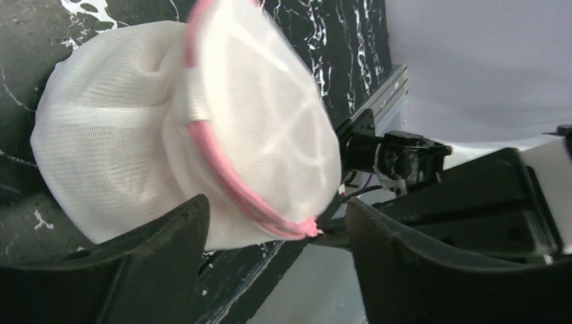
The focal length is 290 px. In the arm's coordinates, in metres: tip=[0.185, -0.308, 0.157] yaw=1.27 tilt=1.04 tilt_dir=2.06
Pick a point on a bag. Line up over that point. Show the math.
Bag: pixel (181, 115)
Spot straight below the gripper: (269, 197)
Error right in the picture: about -0.034 m
Error up in the picture: about 0.043 m
Picture right, in the arm's axes = (cos(yaw), sin(yaw)) = (cos(1.27), sin(1.27)) = (0.296, 0.955)
Picture up, in the arm's axes = (-sin(yaw), cos(yaw)) = (-0.955, 0.296)
Move = error right * picture right + error up * picture up = -0.034 * (0.296, 0.955) + 0.043 * (-0.955, 0.296) = (-0.051, -0.020) m
New position = tip + move = (0.185, -0.308) + (-0.051, -0.020) = (0.134, -0.328) m
Length of the move = sqrt((-0.051)^2 + (-0.020)^2) = 0.055 m
Lined up already (within 0.02 m)? 0.055 >= 0.02, so no
